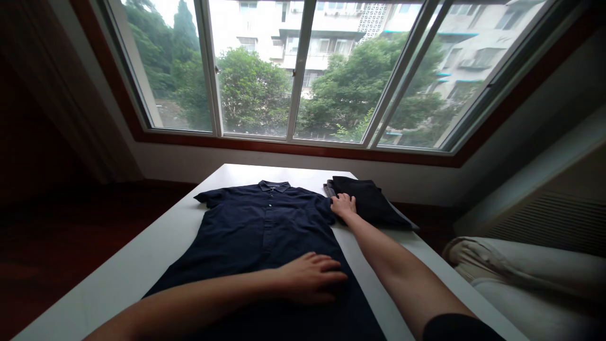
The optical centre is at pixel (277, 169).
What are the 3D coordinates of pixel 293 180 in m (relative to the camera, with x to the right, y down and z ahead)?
(0.096, 0.084, 0.864)

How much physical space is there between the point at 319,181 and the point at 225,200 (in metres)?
0.529

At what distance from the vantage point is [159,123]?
167.8 centimetres

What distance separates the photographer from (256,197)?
0.671 meters

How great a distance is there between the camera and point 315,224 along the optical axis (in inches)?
20.48

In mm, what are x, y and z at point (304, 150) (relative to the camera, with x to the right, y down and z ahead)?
(343, -306, 1812)

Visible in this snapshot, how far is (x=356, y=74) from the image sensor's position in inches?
283.49

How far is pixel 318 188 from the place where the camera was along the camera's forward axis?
77.5cm

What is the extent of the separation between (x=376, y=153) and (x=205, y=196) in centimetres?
196.7

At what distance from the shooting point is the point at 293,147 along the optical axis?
5.730ft

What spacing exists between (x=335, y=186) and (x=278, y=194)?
283 millimetres

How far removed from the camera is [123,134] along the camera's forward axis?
5.101ft

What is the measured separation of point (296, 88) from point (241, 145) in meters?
0.933

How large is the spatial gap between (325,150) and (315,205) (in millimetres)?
1418

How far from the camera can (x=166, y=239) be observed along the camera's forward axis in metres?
0.436

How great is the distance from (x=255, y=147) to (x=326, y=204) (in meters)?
1.329

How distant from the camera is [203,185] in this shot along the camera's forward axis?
2.558 ft

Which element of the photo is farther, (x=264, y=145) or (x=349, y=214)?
(x=264, y=145)

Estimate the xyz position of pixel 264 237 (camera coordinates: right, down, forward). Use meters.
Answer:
(-0.038, 0.282, 0.460)
